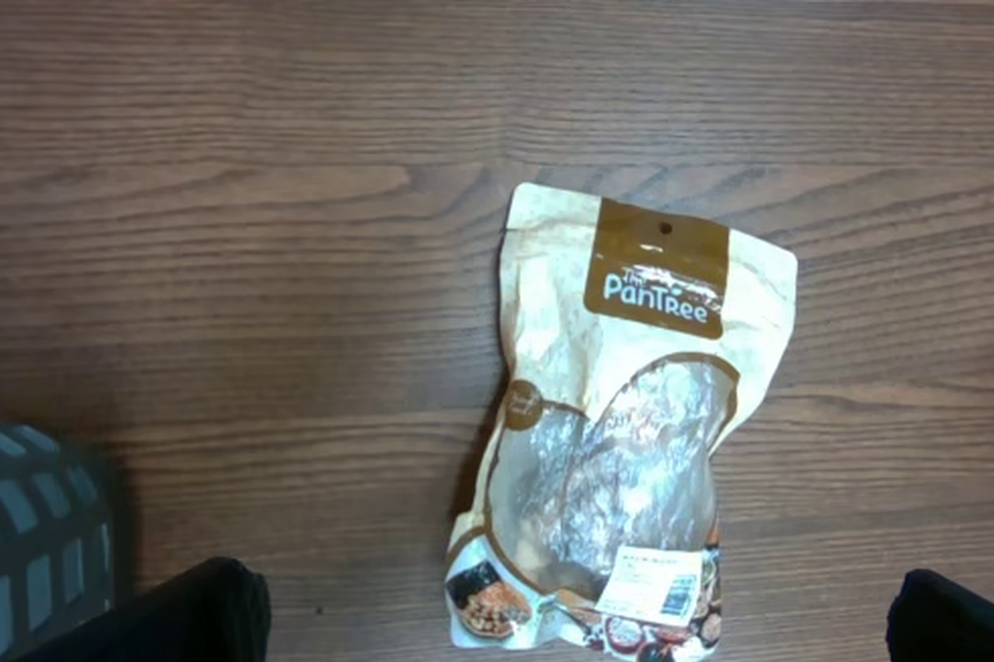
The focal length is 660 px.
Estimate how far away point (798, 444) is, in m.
0.363
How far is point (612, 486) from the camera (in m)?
0.306
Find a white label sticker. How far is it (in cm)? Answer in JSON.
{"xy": [654, 586], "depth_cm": 31.2}
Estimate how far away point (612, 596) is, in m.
0.308
